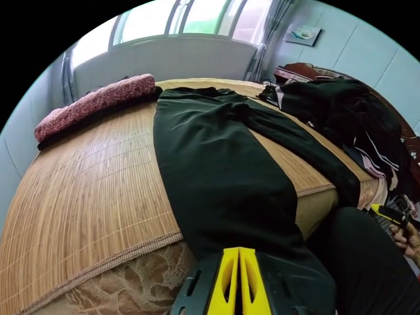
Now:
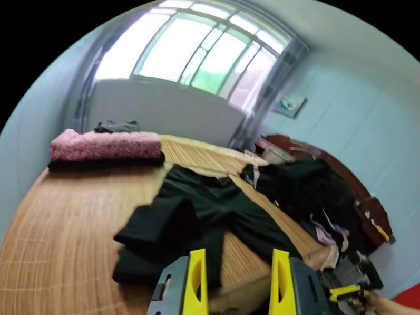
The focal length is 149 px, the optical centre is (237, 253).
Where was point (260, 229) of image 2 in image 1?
[293, 139]
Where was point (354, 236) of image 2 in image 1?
[402, 175]
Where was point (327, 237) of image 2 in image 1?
[375, 167]
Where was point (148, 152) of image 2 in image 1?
[140, 89]
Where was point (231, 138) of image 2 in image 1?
[245, 72]
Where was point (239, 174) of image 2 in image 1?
[259, 96]
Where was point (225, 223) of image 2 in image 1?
[243, 130]
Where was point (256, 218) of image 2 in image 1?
[286, 128]
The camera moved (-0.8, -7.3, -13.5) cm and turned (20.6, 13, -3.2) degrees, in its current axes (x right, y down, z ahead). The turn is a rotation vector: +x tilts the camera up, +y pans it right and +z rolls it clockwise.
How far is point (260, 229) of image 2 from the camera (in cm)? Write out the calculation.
Same point in image 1: (293, 139)
Lens distortion: too large to triangulate
Depth by eye ≈ 56.1 cm
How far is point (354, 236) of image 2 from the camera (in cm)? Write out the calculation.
Same point in image 1: (402, 175)
Lens distortion: too large to triangulate
Depth by eye ≈ 95.3 cm
